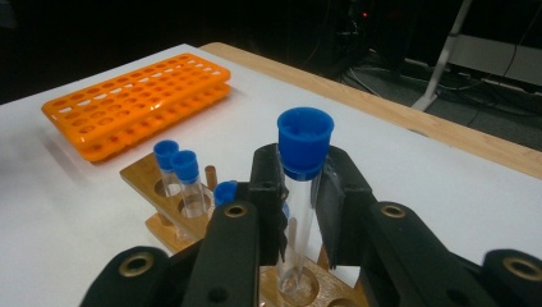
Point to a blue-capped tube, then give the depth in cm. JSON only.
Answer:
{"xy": [302, 192], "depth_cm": 7.9}

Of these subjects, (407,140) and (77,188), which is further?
(407,140)

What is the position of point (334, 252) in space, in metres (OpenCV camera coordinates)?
(0.018, 0.028, 0.079)

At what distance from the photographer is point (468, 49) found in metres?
1.39

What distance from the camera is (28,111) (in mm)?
447

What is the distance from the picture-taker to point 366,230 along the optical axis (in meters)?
0.07

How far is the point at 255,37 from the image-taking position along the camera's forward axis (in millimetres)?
1677

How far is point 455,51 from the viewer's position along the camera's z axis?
4.740 feet

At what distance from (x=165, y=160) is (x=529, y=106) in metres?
2.11

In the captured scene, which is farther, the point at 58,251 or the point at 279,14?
the point at 279,14

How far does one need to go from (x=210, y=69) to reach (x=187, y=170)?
330 mm

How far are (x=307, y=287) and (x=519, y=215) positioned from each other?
278 millimetres

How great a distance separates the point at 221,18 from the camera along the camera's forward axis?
1.57m

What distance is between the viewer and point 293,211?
0.08 metres

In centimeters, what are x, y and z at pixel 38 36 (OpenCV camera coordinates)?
(-74.5, -37.5, 88.8)

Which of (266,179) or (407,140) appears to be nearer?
(266,179)

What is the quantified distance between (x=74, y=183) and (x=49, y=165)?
2.27 inches

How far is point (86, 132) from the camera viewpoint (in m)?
0.34
